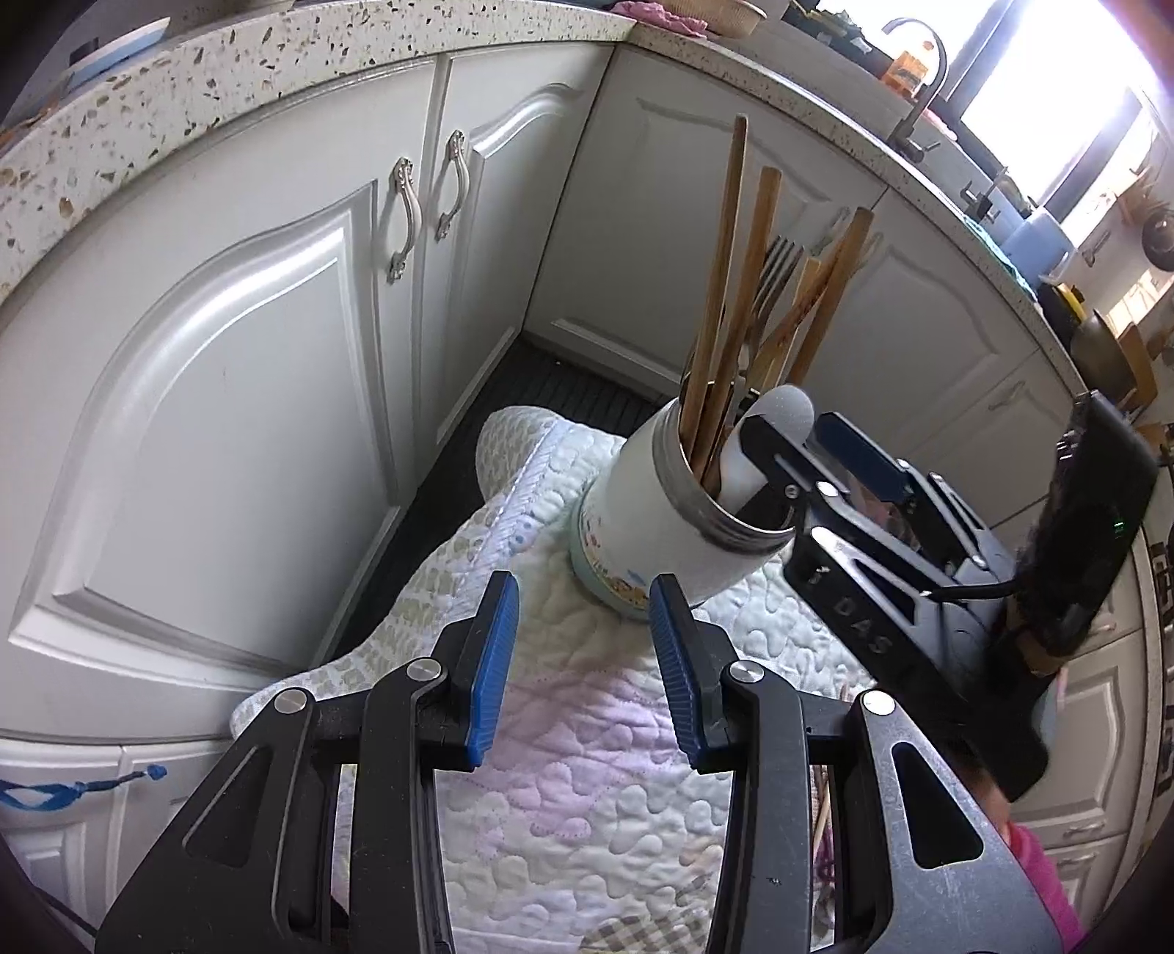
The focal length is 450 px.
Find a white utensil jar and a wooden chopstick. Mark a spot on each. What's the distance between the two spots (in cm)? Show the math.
White utensil jar: at (646, 521), depth ≈ 20.1 cm
Wooden chopstick: at (695, 398), depth ≈ 19.4 cm
Offset in the image plane ≈ 5.9 cm
Depth offset = 20.1 − 19.4 = 0.7 cm
Distance = √(offset in the image plane² + depth offset²) = √(5.9² + 0.7²) = 5.9 cm
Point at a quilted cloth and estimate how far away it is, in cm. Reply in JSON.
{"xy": [585, 836], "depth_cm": 20.0}
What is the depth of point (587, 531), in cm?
25.5
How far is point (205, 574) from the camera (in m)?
0.216
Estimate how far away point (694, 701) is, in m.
0.075
